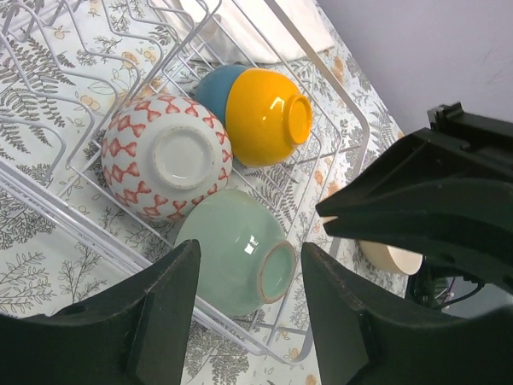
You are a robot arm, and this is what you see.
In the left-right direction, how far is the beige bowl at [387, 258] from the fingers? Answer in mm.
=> right: 199 mm
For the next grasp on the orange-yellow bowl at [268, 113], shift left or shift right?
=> right
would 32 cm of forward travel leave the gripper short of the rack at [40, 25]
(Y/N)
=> N
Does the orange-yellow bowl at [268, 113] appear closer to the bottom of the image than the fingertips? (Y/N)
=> N
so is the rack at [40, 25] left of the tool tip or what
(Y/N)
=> Y
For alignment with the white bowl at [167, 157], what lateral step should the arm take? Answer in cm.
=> left: 6 cm
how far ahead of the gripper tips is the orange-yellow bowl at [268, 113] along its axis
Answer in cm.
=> roughly 21 cm
